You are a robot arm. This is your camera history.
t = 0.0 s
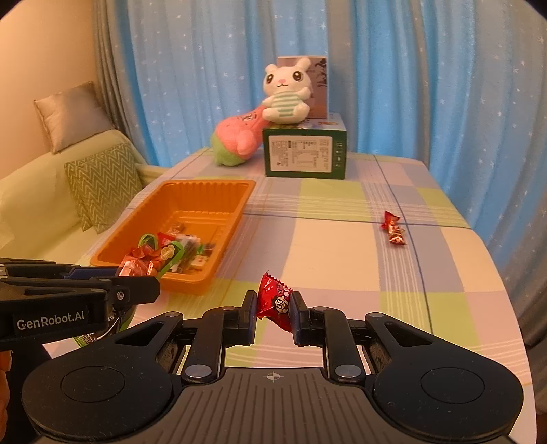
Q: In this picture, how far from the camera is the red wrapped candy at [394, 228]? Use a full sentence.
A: From the lens, the red wrapped candy at [394, 228] is about 42.3cm away.
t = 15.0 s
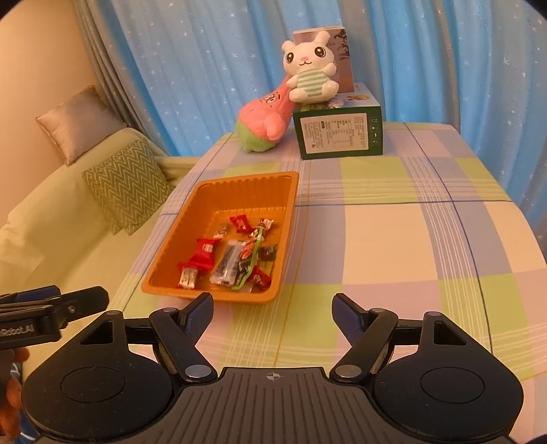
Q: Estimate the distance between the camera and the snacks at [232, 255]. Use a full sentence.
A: The estimated depth of the snacks at [232, 255] from the camera is 40.9cm.
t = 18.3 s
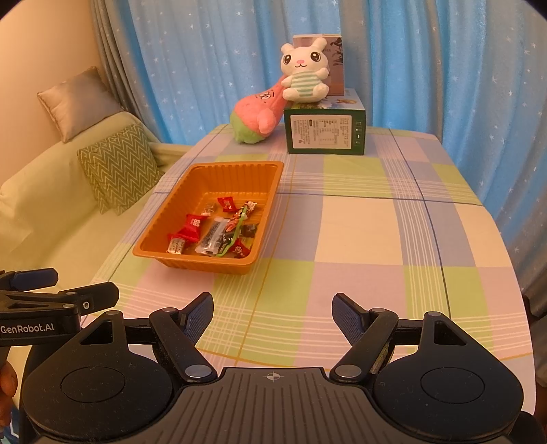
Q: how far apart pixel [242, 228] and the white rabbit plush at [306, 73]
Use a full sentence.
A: The segment joining pixel [242, 228] and the white rabbit plush at [306, 73] has a length of 41.7cm.
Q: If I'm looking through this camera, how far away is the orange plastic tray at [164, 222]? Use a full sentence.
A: Seen from the camera, the orange plastic tray at [164, 222] lies at a depth of 44.5cm.
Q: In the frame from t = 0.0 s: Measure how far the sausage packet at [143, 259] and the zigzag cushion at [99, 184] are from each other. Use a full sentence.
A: The distance separating the sausage packet at [143, 259] and the zigzag cushion at [99, 184] is roughly 120.9cm.
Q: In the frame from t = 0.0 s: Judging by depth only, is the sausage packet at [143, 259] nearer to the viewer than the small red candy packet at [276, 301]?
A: No
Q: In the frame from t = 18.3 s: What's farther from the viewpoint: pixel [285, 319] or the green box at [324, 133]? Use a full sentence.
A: For pixel [285, 319] versus the green box at [324, 133], the deeper object is the green box at [324, 133].
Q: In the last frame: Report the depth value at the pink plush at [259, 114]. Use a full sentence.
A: The estimated depth of the pink plush at [259, 114] from the camera is 65.4cm.
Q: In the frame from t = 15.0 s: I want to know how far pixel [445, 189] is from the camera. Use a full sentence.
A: As far as I can tell, pixel [445, 189] is 42.8cm from the camera.
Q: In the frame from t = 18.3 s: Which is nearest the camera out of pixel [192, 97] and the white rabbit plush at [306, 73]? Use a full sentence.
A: Weighing pixel [192, 97] against the white rabbit plush at [306, 73] for camera distance, the nearer is the white rabbit plush at [306, 73].
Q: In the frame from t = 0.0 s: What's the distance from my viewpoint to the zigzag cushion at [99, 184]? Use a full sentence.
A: The zigzag cushion at [99, 184] is at a depth of 105.8cm.
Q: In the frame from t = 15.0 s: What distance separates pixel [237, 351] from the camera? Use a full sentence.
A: The camera's distance to pixel [237, 351] comes out to 31.8cm.
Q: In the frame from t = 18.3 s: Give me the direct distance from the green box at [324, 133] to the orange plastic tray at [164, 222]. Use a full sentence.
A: The orange plastic tray at [164, 222] lies at a distance from the green box at [324, 133] of about 43.4cm.
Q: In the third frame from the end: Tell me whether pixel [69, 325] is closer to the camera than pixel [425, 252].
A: Yes
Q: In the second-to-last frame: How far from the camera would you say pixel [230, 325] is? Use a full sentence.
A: The distance between the lens and pixel [230, 325] is 34.7cm.
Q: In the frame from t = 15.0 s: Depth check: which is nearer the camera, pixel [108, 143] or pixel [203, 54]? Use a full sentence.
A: Of pixel [108, 143] and pixel [203, 54], the camera is closer to pixel [203, 54].
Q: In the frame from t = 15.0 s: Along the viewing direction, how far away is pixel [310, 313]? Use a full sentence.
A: The range from the camera to pixel [310, 313] is 33.5cm.
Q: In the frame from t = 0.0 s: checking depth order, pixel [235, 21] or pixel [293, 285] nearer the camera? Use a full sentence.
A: Looking at pixel [235, 21] and pixel [293, 285], the camera sits closer to pixel [293, 285].
